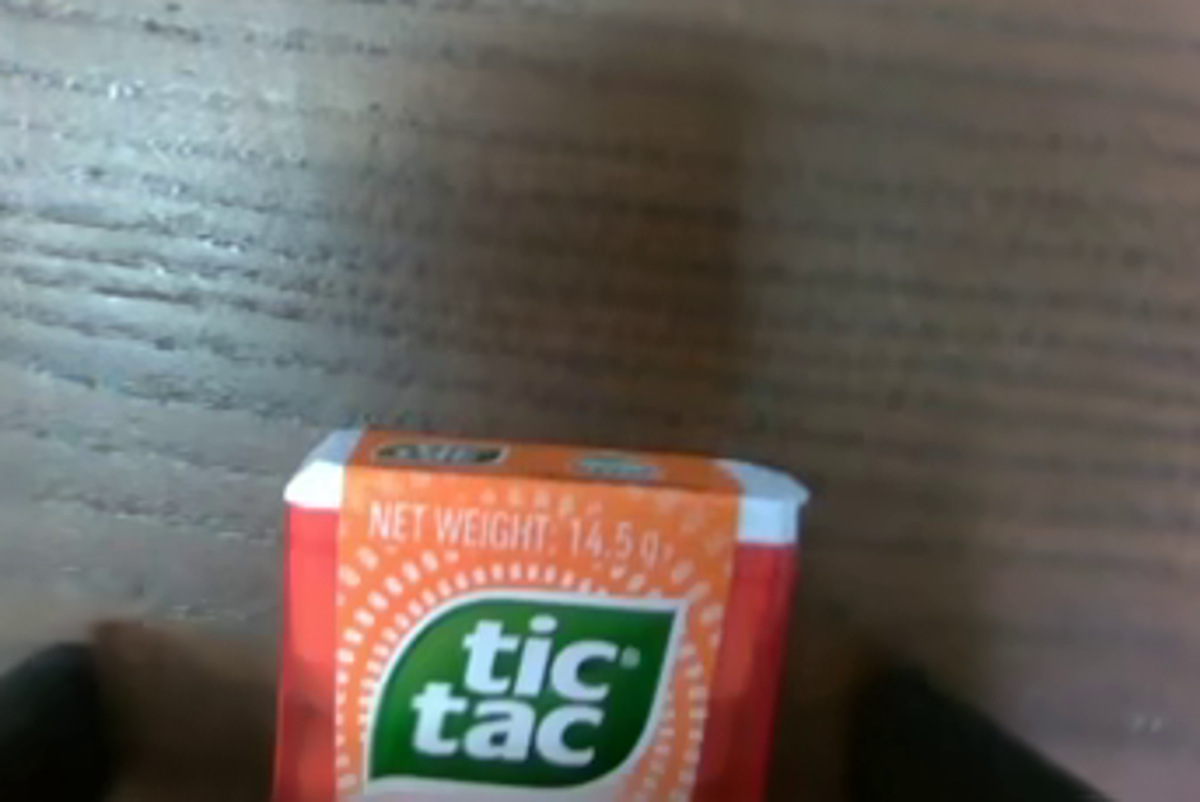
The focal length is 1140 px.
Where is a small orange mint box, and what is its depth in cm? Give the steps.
Position in the image: (537, 586)
Opposite edges: (282, 680), (771, 705)
Size in pixels = √((771 − 282)² + (705 − 680)²) = 490 px
True size ≈ 3.7 cm
Depth = focal length × true size / size in pixels = 1140 × 3.7 / 490 = 8.6 cm
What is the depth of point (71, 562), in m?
0.095
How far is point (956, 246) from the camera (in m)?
0.094
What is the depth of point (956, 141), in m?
0.093
